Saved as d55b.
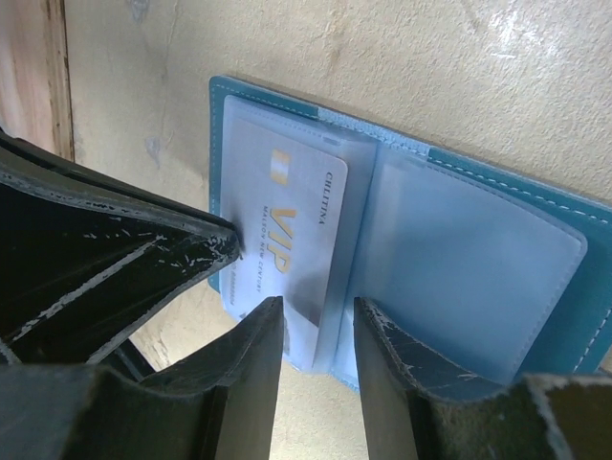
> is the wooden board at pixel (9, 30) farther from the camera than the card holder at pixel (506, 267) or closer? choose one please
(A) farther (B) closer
A
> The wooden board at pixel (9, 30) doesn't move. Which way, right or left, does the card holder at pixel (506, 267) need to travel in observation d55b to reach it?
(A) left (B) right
A
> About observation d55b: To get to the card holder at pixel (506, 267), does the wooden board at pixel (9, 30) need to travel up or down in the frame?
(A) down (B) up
A
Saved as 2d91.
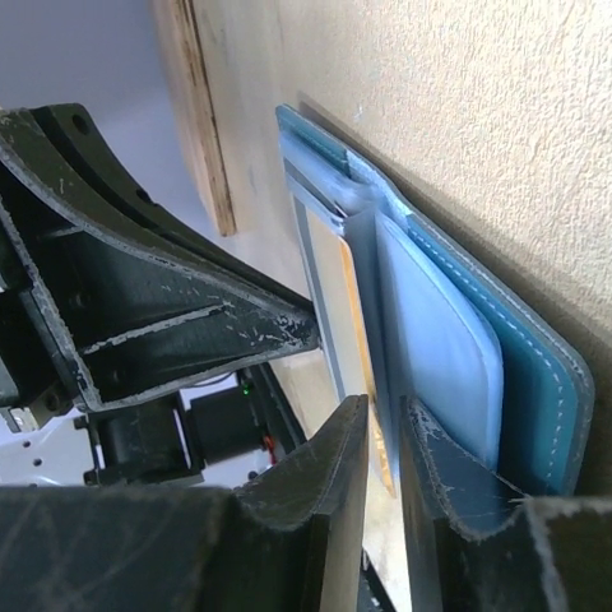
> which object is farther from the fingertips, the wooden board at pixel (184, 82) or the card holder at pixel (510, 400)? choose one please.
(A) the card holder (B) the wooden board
B
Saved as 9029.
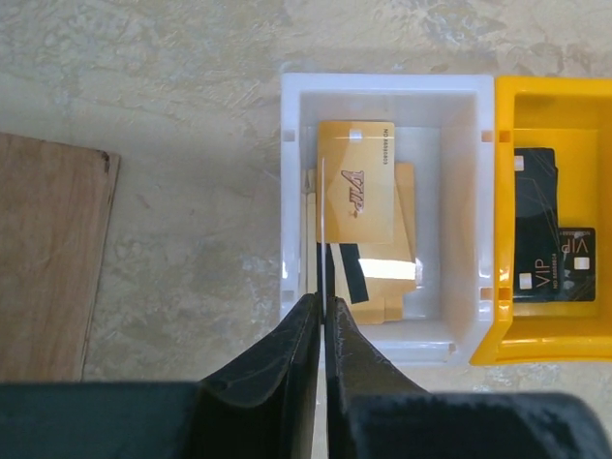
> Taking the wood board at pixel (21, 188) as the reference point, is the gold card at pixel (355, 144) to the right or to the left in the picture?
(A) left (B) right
B
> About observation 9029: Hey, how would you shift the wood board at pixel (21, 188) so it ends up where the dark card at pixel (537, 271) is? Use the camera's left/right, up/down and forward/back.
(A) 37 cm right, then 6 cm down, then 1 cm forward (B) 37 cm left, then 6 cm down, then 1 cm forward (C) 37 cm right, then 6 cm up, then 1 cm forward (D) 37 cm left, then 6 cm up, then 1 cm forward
A
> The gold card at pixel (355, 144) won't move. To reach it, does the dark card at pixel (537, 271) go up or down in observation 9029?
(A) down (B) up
B
